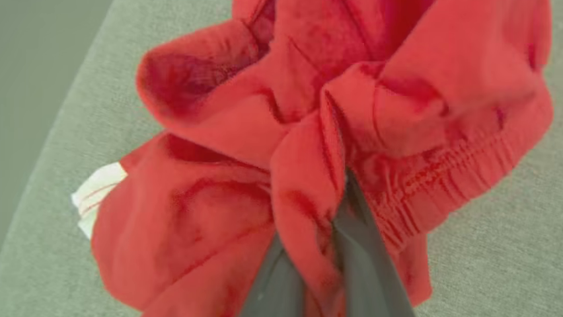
[request] I want to know how far the spot at pixel (120, 76) is from the camera.
A. 20 cm
B. 10 cm
[reply] A
[request] Is the spot at pixel (122, 99) nearer than 10 cm to the camera or not?
A. Yes
B. No
[reply] B
[request] Is the camera closer to the spot at pixel (558, 231) than to the spot at pixel (166, 7)?
A. Yes
B. No
[reply] A
[request] Compute the depth of the spot at pixel (24, 278) in camera coordinates.
A. 38 cm
B. 20 cm
[reply] B
[request] Estimate how far from the lens the spot at pixel (562, 247) is.
A. 27 cm
B. 53 cm
C. 7 cm
D. 14 cm
[reply] D
[request] what depth is the spot at pixel (479, 309) at
A. 6 cm
B. 15 cm
C. 9 cm
D. 4 cm
[reply] B
